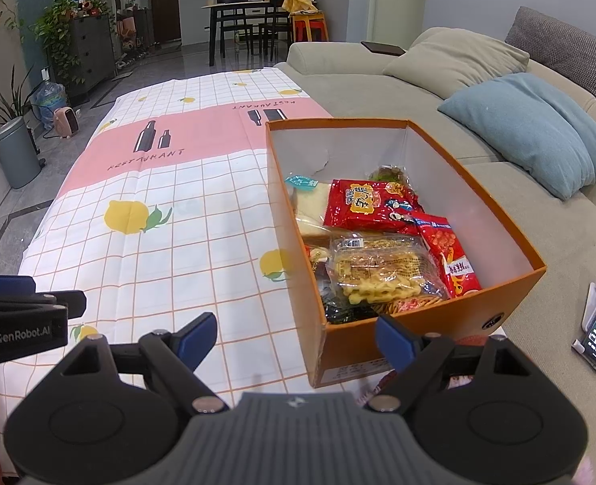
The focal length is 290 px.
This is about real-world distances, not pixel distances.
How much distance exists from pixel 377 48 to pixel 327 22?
1861mm

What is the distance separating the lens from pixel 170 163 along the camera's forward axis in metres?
0.52

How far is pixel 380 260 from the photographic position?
0.943 feet

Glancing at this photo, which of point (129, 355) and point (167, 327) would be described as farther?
point (167, 327)

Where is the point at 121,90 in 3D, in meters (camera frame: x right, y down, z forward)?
(-1.838, -1.597, 2.453)

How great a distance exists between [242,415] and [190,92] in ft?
3.31

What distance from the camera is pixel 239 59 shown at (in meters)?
3.12

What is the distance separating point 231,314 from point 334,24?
118.45 inches

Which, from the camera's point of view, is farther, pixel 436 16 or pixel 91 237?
pixel 436 16

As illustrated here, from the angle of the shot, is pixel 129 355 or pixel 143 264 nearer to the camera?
pixel 129 355

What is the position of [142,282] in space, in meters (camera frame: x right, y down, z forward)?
(-0.187, 0.048, 0.325)

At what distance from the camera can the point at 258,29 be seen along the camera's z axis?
320.9 centimetres

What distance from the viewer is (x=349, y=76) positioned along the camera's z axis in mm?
986

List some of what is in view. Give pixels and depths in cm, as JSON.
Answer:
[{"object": "orange box", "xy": [501, 296], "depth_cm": 20.1}, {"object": "sofa", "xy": [381, 96], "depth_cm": 80.5}]

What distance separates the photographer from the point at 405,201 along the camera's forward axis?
0.36 metres

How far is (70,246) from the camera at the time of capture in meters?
0.36

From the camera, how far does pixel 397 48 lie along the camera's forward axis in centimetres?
118.3

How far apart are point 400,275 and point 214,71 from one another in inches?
126.32
